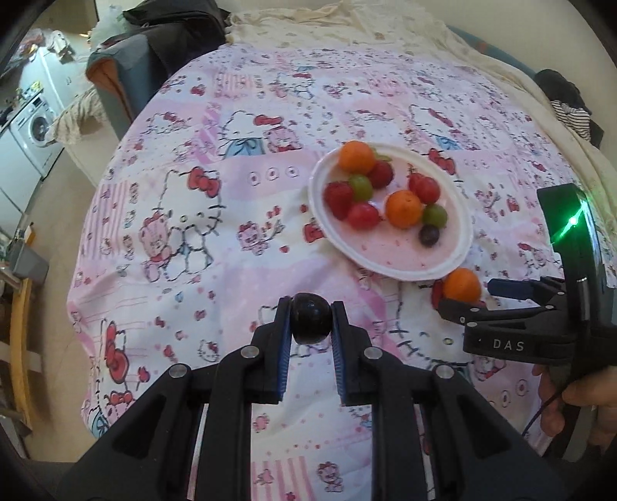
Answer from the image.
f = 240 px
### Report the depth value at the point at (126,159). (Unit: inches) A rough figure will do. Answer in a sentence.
I'd estimate 9 in.

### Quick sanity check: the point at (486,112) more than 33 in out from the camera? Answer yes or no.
no

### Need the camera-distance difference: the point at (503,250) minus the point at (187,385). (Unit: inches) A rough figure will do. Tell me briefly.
6 in more distance.

